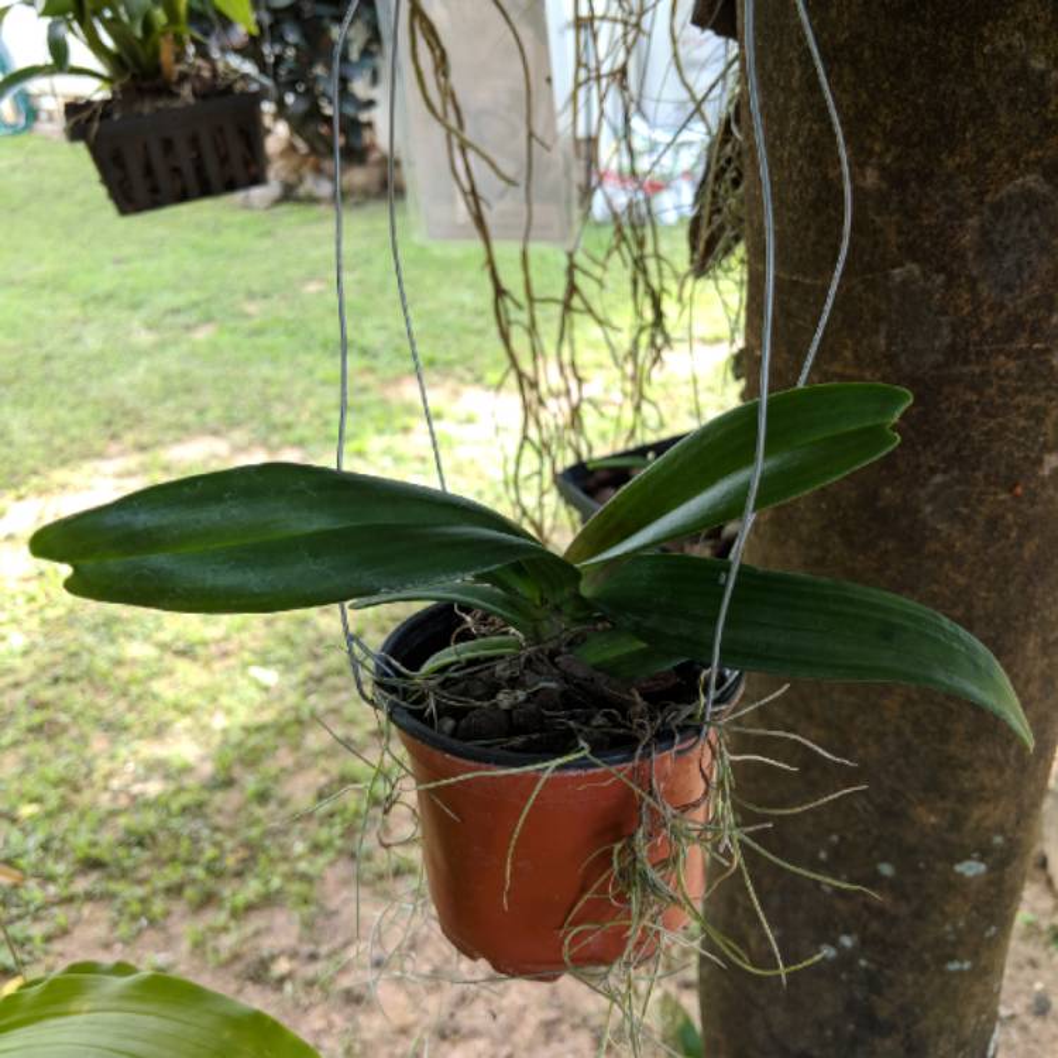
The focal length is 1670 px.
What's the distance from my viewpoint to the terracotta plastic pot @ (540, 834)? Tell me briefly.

Estimated at 626 mm.

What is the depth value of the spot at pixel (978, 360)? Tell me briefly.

About 671 mm from the camera.

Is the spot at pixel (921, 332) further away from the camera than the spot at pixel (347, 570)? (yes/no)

Yes.

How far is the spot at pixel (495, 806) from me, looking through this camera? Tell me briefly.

About 623 mm.

